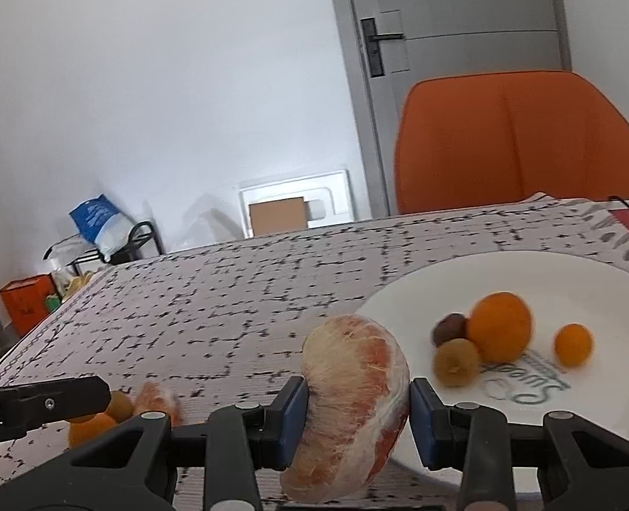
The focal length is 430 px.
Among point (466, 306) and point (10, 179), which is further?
point (10, 179)

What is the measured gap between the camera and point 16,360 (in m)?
0.397

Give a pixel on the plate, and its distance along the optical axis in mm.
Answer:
[608, 277], 237 mm

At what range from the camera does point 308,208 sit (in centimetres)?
177.7

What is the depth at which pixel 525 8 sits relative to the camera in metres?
1.318

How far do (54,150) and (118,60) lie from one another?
597 millimetres

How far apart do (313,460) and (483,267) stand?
22.3 cm

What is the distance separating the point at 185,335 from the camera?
0.356m

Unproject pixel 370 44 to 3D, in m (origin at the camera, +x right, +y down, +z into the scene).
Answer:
(0.193, -0.799, 1.492)

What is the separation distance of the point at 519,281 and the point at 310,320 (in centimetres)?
15.9

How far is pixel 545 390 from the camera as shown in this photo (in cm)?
20.6

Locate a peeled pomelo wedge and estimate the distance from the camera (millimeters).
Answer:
[348, 405], 116 millimeters

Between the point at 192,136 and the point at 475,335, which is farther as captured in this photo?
the point at 192,136

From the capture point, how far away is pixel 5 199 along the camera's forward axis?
2.051m

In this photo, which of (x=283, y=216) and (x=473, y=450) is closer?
(x=473, y=450)

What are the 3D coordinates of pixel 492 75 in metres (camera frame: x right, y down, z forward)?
(0.327, -0.349, 0.724)

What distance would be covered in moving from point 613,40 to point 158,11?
5.650 feet

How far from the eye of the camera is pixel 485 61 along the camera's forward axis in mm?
1436

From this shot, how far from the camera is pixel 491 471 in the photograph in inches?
2.48
